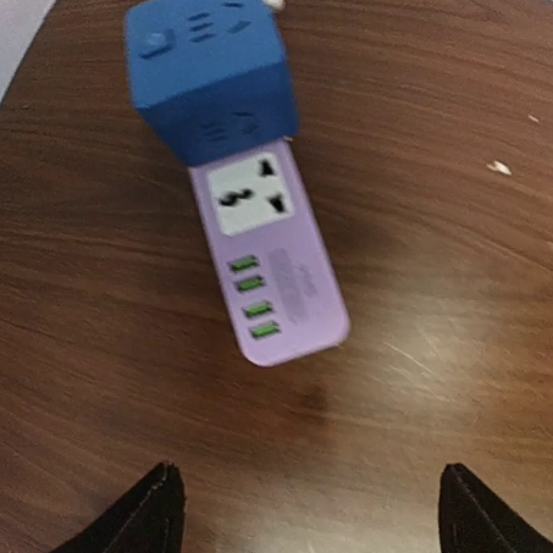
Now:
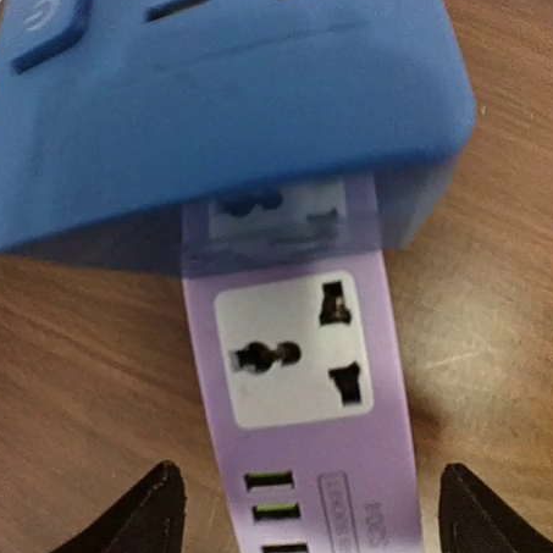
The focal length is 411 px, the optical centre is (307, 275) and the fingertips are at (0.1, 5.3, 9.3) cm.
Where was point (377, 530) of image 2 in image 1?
[308, 284]
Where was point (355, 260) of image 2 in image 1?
[270, 145]
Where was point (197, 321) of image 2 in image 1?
[199, 186]
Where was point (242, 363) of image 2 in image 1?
[223, 202]
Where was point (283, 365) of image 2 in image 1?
[244, 199]
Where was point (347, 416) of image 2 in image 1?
[280, 219]
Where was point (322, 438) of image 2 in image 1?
[269, 233]
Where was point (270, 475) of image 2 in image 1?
[245, 262]
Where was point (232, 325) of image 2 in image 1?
[216, 185]
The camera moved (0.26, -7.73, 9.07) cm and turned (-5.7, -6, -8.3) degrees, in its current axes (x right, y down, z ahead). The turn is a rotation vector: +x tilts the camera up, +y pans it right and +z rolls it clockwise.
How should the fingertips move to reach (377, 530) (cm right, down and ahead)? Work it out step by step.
In image 1: (308, 284)
Lens distortion: too large to triangulate
Depth ≈ 9.0 cm
Right of the camera ≈ 1.8 cm
Down from the camera ≈ 6.5 cm
From the fingertips = (right, down, depth) − fingertips = (1.8, 6.5, 9.0) − (0.1, 5.3, 9.3) = (1.7, 1.2, -0.3) cm
Between the fingers? yes
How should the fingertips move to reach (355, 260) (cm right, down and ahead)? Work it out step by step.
In image 1: (270, 145)
Lens distortion: small
Without the rotation = (270, 145) rotated by (5.7, 6, 8.3) degrees = (335, 98)
Parallax in y = 98 − 260 = -162 px
Pixels from centre = 98 − 275 = -177 px
Depth = (focal length × move down − pixels from centre × move ahead) / parallax = (411 × (-7.73) − (-177) × 9.07) / (-162) = (-3177.03 − (-1605.39)) / (-162) = -1571.64 / (-162) = 9.7 cm
Right of the camera = (x − centre x) × depth / focal length = (355 − 307) × 9.7 / 411 = 1.1 cm
Down from the camera = (y − centre y) × depth / focal length = (260 − 275) × 9.7 / 411 = -0.4 cm
From the fingertips = (right, down, depth) − fingertips = (1.1, -0.4, 9.7) − (0.1, 5.3, 9.3) = (1.0, -5.7, 0.4) cm
Between the fingers? no
